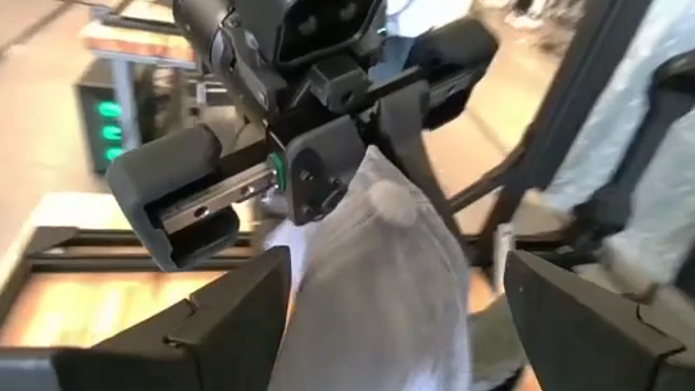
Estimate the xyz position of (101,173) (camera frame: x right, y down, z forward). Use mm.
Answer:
(-1287, -114, 2244)

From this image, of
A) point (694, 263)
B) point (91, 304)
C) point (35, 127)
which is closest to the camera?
point (91, 304)

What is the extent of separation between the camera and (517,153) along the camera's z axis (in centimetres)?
67.1

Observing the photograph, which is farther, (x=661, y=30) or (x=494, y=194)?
(x=661, y=30)

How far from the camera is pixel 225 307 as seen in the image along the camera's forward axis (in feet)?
0.23

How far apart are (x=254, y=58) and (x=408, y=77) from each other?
7.2cm

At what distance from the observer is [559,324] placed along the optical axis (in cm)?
8.0

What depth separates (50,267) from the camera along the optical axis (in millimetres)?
628

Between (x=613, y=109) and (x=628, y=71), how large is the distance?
0.691 feet

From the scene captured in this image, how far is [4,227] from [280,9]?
2.25m

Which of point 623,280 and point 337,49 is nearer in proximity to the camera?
point 337,49

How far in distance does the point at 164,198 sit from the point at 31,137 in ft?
9.32

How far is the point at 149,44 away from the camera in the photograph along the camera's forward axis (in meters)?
1.38

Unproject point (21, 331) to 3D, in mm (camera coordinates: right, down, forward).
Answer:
(-414, 173, 546)

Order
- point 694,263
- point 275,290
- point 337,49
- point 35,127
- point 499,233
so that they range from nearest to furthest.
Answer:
point 275,290 < point 337,49 < point 499,233 < point 694,263 < point 35,127

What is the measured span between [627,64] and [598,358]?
8.607ft

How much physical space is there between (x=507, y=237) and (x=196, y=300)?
0.72 m

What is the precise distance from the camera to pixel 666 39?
6.428 feet

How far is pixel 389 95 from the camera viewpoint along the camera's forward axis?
183mm

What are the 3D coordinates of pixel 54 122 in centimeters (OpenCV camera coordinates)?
(-175.7, -43.9, 257.8)

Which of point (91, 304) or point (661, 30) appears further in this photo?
point (661, 30)

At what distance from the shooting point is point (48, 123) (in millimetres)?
2550

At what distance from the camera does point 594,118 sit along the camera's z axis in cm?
229.6
